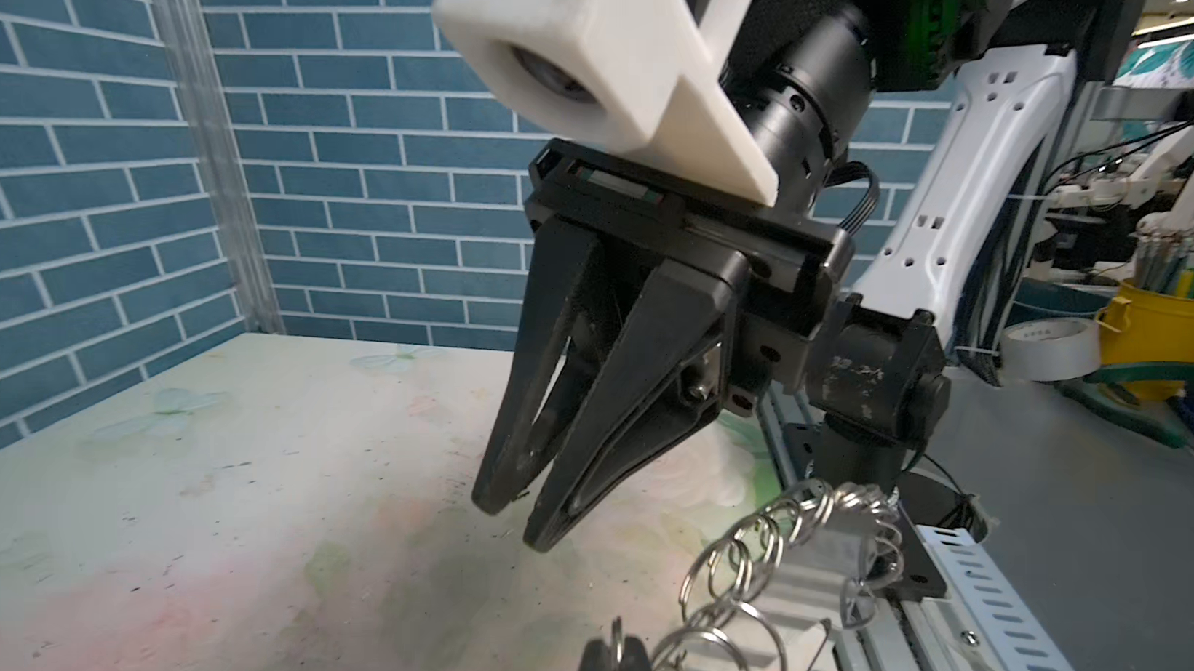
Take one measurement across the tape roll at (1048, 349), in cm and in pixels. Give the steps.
Actual size ≈ 8.1 cm
Edge pixels: (1048, 319), (1052, 381)
Size in the image = sqrt((1052 - 1048)^2 + (381 - 319)^2) = 62 px
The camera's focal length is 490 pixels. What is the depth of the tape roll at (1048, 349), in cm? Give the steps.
Distance = focal length * actual size / size in the image = 490 * 8.1 / 62 = 64.0 cm
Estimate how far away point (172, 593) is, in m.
0.319
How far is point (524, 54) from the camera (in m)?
0.075
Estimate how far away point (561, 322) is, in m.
0.122
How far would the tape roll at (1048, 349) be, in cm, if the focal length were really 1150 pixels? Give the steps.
Distance = focal length * actual size / size in the image = 1150 * 8.1 / 62 = 150.2 cm
